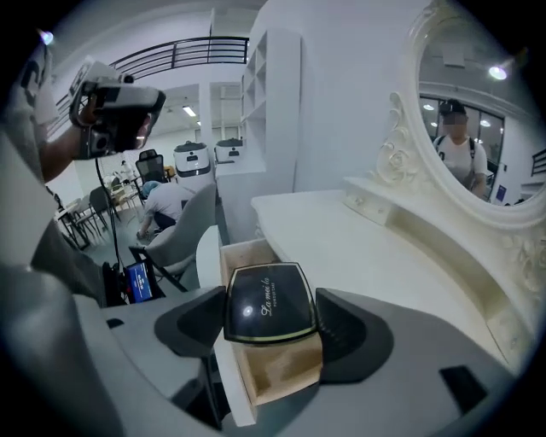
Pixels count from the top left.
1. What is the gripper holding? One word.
Compact
2. Where along the depth axis is point column 241, row 224, counting from the camera, in inches?
Roughly 43.2 inches
3. So how far is point column 208, row 200 from point column 193, row 199, in inches?
Roughly 3.9 inches
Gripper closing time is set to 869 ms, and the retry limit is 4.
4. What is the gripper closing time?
869 ms
5. I want the one farther from the camera, the black square makeup compact at column 268, row 303 or point column 309, row 151.
Point column 309, row 151
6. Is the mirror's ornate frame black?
No, it's white.
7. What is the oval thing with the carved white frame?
A mirror
